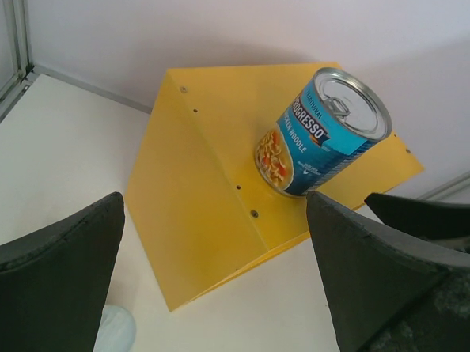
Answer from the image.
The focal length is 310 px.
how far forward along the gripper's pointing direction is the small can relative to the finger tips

4.2 inches

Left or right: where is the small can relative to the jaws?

right

